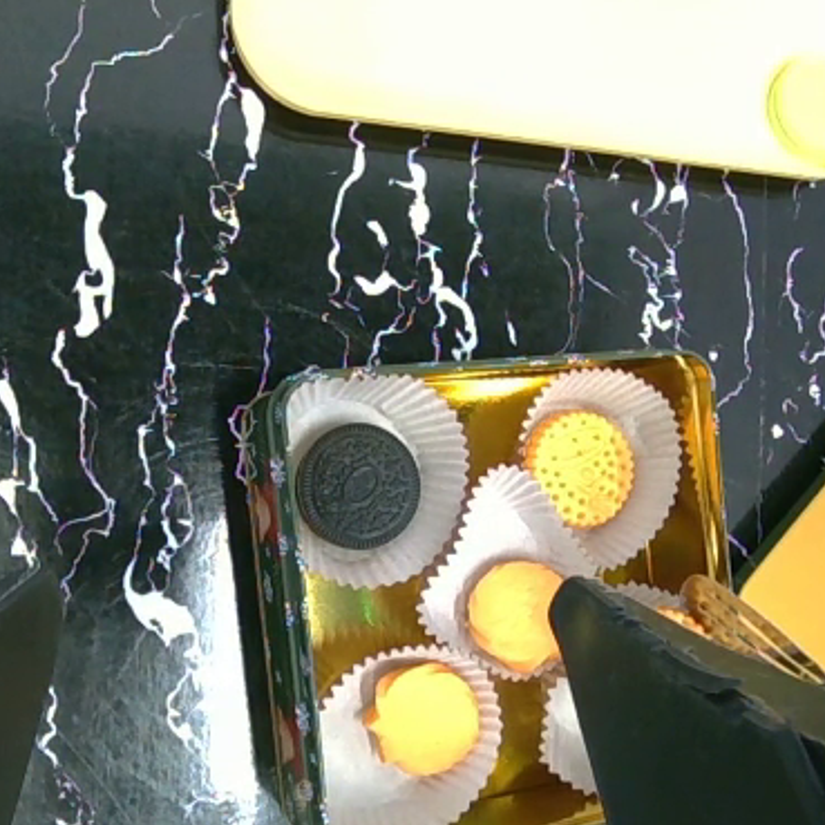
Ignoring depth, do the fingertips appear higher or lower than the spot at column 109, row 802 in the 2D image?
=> higher
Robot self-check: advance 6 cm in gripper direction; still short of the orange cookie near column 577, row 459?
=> yes
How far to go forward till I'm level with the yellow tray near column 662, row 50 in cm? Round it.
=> 31
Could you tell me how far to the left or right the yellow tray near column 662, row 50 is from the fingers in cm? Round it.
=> right: 15
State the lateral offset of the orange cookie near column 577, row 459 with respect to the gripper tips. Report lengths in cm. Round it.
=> right: 10
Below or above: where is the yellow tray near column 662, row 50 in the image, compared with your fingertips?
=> above
